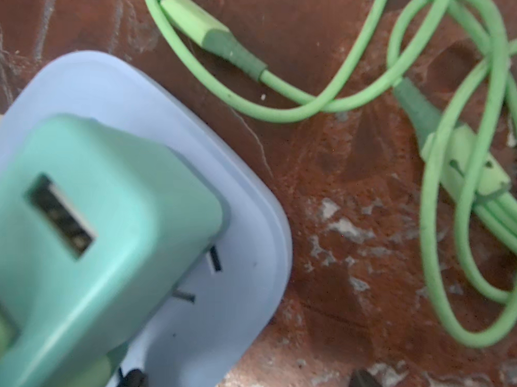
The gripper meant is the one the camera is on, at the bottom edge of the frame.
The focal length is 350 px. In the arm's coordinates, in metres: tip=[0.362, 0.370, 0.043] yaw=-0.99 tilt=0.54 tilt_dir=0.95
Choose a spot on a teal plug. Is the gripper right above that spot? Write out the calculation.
Teal plug: pixel (98, 218)
Spot straight below the gripper: (257, 339)
Offset right in the image ≈ -0.010 m
Offset up in the image ≈ 0.045 m
Image right, in the arm's axes = (cos(yaw), sin(yaw)) = (cos(-0.99), sin(-0.99)) = (0.549, -0.836)
Image up, in the arm's axes = (-sin(yaw), cos(yaw)) = (0.836, 0.549)
Move = offset right · image right + offset up · image up = -0.010 · (0.549, -0.836) + 0.045 · (0.836, 0.549) = (0.032, 0.033) m
Goal = tip + move = (0.362, 0.370) + (0.032, 0.033) = (0.394, 0.403) m
Distance to move = √(0.032² + 0.033²) = 0.046 m
Lined up (within 0.02 m)? 0.046 ≥ 0.02, so no
